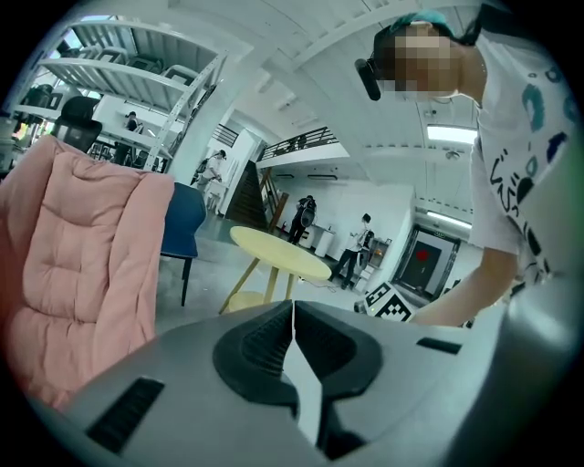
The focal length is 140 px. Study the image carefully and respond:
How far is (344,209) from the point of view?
12.465 ft

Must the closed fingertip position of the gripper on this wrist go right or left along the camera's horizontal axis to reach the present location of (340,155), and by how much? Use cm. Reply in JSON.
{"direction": "right", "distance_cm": 114.3}

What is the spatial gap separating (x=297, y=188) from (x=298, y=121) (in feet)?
13.69

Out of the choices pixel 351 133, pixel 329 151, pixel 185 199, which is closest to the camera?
pixel 185 199

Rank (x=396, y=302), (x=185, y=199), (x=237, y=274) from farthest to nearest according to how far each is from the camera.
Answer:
(x=237, y=274) → (x=185, y=199) → (x=396, y=302)

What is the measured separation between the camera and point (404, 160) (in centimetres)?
191.3

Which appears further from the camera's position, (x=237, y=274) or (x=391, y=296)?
(x=237, y=274)

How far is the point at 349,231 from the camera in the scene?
11.671ft

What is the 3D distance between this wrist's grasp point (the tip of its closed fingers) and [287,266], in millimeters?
435

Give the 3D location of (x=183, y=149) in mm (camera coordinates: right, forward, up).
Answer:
(-978, 958, 776)

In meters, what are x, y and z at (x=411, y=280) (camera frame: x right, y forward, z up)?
(4.863, 4.323, -1.887)

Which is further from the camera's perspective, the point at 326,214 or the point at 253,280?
the point at 326,214

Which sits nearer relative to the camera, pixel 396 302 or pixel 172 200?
pixel 396 302

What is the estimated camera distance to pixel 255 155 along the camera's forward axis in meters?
6.71

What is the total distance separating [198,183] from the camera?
3.02 meters

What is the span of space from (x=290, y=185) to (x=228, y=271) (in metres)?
4.90

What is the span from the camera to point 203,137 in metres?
1.03

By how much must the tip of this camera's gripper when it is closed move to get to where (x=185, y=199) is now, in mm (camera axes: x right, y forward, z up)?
(-880, 858, 339)

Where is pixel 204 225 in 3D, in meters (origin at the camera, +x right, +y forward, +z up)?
(-1.329, 1.938, 0.121)

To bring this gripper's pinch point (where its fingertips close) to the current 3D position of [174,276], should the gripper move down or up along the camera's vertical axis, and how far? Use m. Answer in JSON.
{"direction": "down", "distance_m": 0.348}

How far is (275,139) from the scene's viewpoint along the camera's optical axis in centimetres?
658.3

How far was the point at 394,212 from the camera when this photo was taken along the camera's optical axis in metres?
2.81

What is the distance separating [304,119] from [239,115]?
323.6 centimetres

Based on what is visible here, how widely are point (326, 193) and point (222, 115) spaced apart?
380.9cm

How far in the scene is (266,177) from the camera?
5.32 m

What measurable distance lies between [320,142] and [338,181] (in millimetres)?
1328

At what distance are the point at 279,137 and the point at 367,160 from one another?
5699 mm
